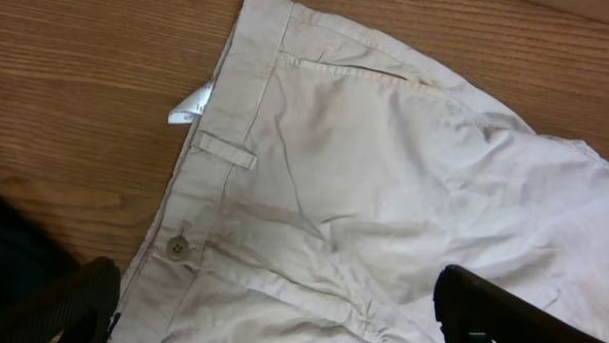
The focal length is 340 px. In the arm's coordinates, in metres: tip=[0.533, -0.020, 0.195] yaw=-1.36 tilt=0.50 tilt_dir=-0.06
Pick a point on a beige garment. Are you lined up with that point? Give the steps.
Beige garment: pixel (364, 177)
Going straight down, the gripper lands at: (245, 201)
Gap right in the image ~ 0.107 m
Gap up in the image ~ 0.022 m
Image right, in the arm's axes = (cos(yaw), sin(yaw)) = (cos(-1.36), sin(-1.36)) = (0.209, -0.978)
Image up, in the arm's axes = (-sin(yaw), cos(yaw)) = (0.978, 0.209)
Move = gap right * image right + gap up * image up = 0.107 * (0.209, -0.978) + 0.022 * (0.978, 0.209) = (0.044, -0.100) m
Goal = tip + move = (0.533, -0.020) + (0.044, -0.100) = (0.577, -0.120) m
Length of the move = sqrt(0.044**2 + (-0.100)**2) = 0.109 m
Lined up (within 0.02 m)? 0.109 >= 0.02, so no
